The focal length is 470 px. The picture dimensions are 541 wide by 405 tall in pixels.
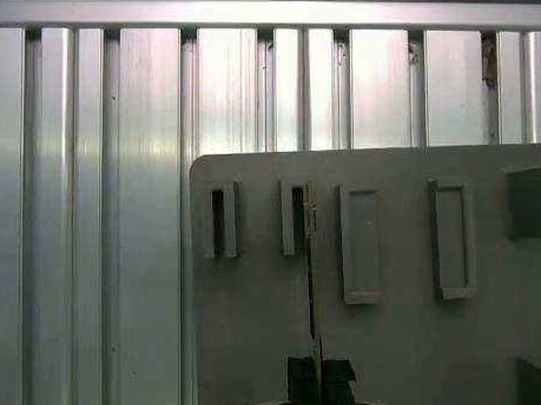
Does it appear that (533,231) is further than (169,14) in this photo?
No

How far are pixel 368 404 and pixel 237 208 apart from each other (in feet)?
0.429

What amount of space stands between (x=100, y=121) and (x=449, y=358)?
8.40 inches

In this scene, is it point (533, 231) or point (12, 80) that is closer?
point (533, 231)

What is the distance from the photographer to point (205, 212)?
212 mm

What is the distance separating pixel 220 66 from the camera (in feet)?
0.797

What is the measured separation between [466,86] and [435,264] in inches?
3.76

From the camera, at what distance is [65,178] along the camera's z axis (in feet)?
0.793

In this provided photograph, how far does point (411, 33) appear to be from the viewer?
0.244 meters

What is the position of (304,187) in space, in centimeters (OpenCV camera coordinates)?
(1.6, -0.7, 21.2)

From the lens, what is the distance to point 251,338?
23.0cm

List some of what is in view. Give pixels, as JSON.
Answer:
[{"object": "ram", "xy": [315, 286]}]

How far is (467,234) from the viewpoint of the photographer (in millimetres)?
220

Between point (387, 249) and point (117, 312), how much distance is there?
140 millimetres

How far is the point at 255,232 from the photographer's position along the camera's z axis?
0.231 metres

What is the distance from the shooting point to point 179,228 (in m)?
0.239

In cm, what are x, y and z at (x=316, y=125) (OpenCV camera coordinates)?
(2.4, -4.0, 24.1)
